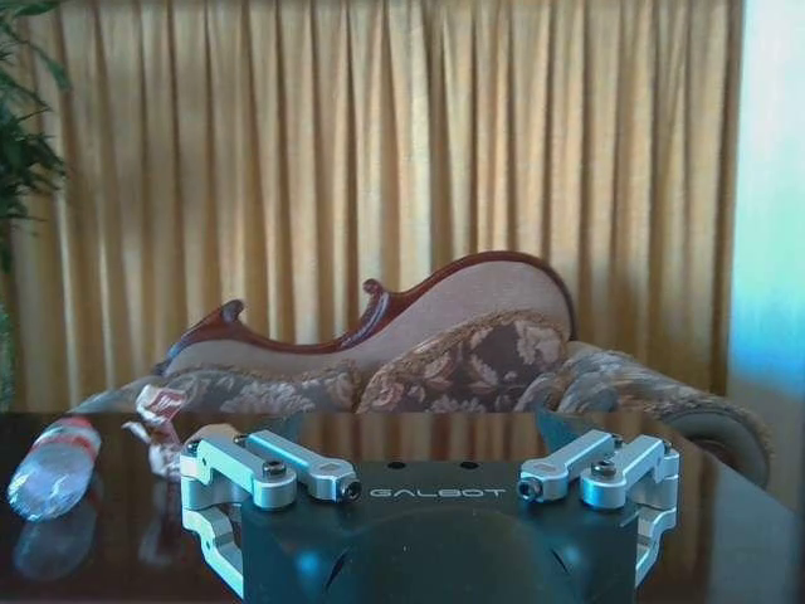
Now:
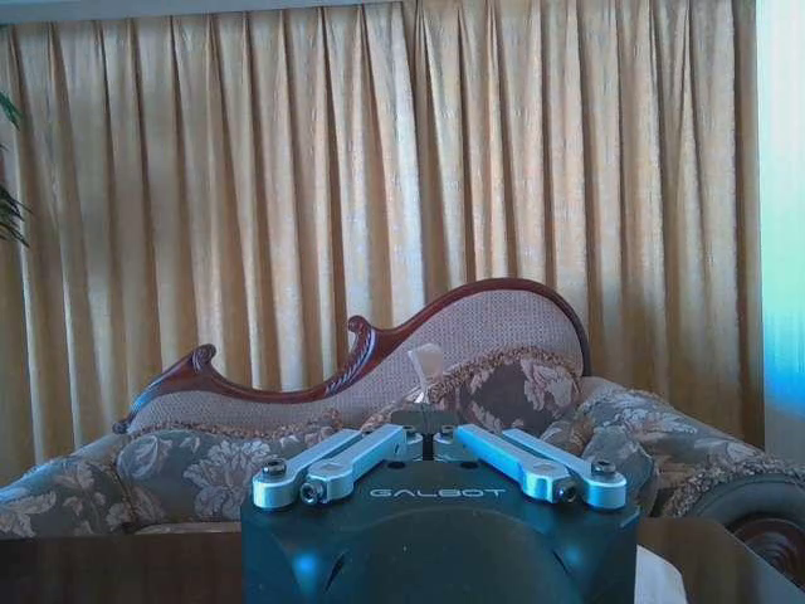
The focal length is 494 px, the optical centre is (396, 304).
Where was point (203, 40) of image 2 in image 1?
[234, 20]
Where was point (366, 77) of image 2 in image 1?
[385, 61]
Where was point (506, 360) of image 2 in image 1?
[502, 321]
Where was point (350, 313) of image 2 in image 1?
[363, 278]
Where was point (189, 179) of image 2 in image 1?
[217, 149]
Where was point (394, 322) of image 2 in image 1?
[403, 287]
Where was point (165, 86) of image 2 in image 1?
[198, 60]
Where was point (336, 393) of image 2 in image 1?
[351, 346]
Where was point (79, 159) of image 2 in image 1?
[116, 126]
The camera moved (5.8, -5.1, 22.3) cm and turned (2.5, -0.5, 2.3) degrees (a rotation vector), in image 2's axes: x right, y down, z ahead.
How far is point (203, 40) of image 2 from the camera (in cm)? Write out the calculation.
Match in image 1: (234, 20)
Lens distortion: small
Without the rotation = (234, 20) rotated by (-2.5, 0.5, -2.3) degrees = (232, 55)
Shift in x = 232 - 203 = 29 px
Pixels from centre = 232 - 396 = -164 px
Depth = (focal length * move right - pixels from centre * move ahead) / shift = (494 * 5.8 - (-164) * 22.3) / 29 = (2865.2 - (-3657.2)) / 29 = 6522.4 / 29 = 224.9 cm
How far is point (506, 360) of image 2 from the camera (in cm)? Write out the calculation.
Match in image 1: (502, 321)
Lens distortion: small
Without the rotation = (502, 321) rotated by (-2.5, 0.5, -2.3) degrees = (508, 338)
Shift in y = 338 - 360 = -22 px
Pixels from centre = 338 - 304 = 34 px
Depth = (focal length * move down - pixels from centre * move ahead) / shift = (494 * (-5.1) - 34 * 22.3) / (-22) = (-2519.4 - 758.2) / (-22) = -3277.6 / (-22) = 149.0 cm
